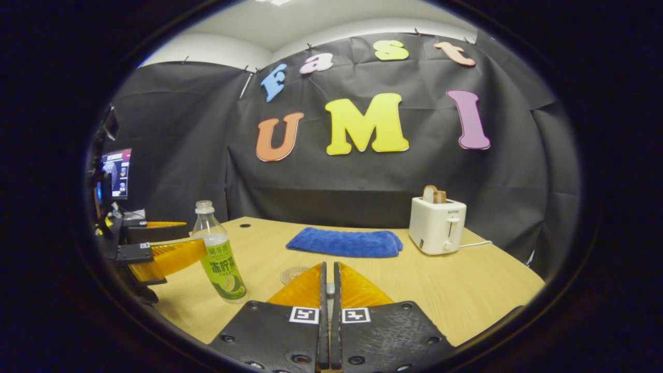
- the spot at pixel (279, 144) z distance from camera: 34.9 inches
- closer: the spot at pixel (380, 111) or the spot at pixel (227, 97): the spot at pixel (380, 111)
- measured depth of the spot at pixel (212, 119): 32.7 inches
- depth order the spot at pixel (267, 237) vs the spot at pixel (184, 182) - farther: the spot at pixel (184, 182)
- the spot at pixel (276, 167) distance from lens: 35.6 inches
